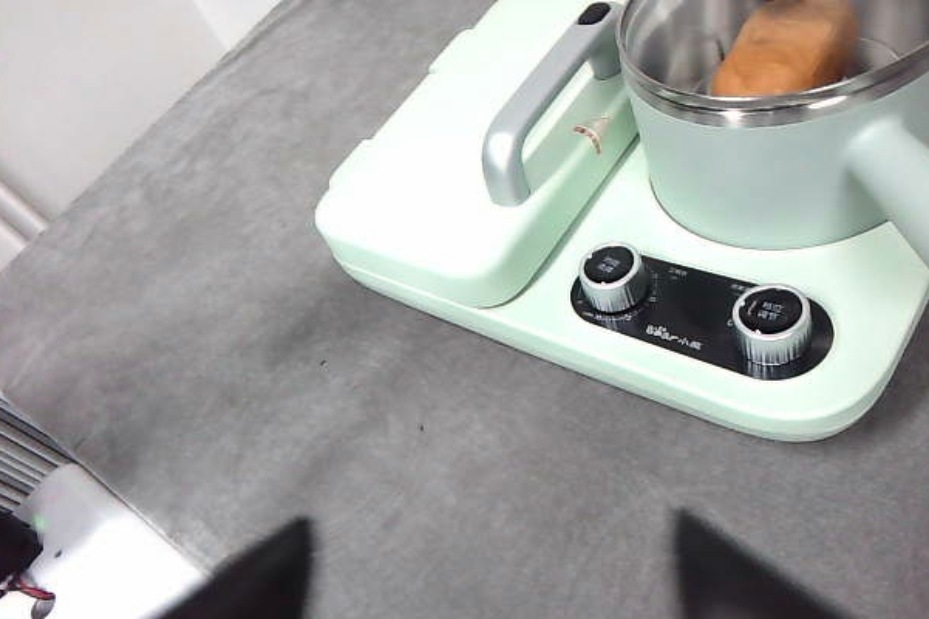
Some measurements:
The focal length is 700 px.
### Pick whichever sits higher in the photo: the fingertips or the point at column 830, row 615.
In the photo, the fingertips appear higher than the point at column 830, row 615.

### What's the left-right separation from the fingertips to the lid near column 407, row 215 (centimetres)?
Something like 5.0 centimetres to the left.

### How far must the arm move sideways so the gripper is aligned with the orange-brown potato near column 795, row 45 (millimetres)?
It's 136 millimetres to the right.

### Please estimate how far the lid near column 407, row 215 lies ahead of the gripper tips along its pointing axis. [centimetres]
That'd be 32.4 centimetres.

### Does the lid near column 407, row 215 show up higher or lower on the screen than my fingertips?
In the camera image, the lid near column 407, row 215 appears higher than the fingertips.

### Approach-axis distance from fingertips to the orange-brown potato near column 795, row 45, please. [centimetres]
24.0 centimetres.

